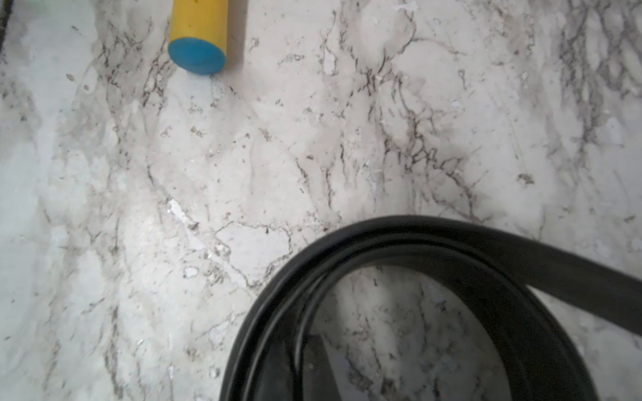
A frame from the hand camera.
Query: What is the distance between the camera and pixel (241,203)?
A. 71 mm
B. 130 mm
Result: B. 130 mm
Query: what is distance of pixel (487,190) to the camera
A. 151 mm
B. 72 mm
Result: A. 151 mm
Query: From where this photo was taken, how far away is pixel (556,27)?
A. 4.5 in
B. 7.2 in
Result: B. 7.2 in
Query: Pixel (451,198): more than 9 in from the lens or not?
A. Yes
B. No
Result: B. No
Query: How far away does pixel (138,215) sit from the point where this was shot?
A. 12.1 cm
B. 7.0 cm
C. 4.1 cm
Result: A. 12.1 cm
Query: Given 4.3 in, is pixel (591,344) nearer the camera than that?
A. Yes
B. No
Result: B. No
